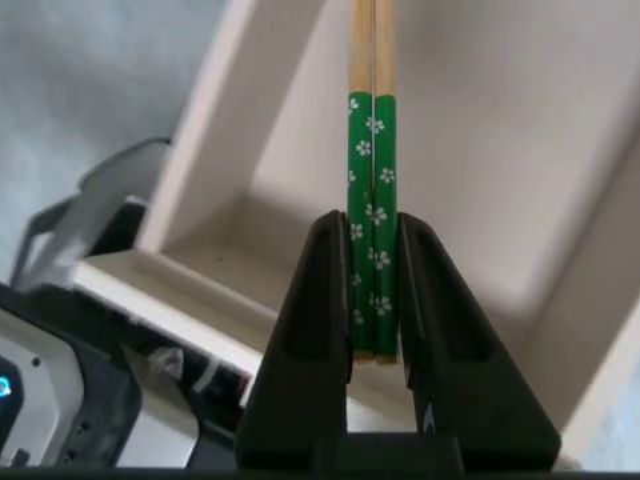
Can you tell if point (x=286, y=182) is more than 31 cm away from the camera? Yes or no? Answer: yes
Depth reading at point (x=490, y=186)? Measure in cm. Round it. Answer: approx. 44 cm
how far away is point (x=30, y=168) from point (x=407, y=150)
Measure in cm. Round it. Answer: approx. 87 cm
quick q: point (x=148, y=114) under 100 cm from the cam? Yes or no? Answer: yes
